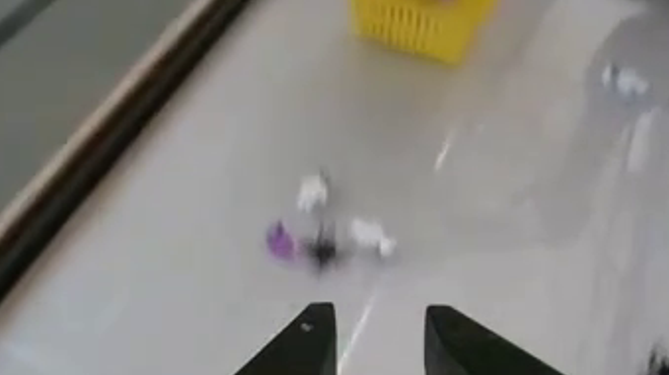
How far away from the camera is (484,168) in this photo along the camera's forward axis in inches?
18.03

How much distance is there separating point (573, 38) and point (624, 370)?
302 mm

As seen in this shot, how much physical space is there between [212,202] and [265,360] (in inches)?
13.86

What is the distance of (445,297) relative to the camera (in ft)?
1.29

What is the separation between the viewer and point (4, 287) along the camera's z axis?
37.5 centimetres

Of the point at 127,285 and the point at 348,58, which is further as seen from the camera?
the point at 348,58

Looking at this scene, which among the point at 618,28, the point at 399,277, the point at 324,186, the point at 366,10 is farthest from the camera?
the point at 618,28

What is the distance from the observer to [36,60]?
177.2cm

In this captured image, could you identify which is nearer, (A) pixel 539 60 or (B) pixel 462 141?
(B) pixel 462 141

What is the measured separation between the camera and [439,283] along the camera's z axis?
1.308 ft

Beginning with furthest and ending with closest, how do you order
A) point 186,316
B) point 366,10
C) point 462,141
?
point 366,10
point 462,141
point 186,316

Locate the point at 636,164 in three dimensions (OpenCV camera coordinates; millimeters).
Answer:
(220, -16, 470)

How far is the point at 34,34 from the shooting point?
1.83 m

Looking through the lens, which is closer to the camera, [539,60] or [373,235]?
[373,235]

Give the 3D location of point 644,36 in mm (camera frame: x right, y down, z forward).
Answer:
(270, -131, 566)

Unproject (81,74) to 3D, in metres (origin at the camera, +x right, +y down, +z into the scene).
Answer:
(-0.691, -0.309, 1.750)

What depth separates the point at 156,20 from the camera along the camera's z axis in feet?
6.27

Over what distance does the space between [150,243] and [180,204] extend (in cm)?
3.5

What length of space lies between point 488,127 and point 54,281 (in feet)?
1.05

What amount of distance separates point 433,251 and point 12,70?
1.67 metres

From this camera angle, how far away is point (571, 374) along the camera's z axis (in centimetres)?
36.7

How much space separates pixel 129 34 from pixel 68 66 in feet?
0.66

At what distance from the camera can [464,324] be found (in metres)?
0.10
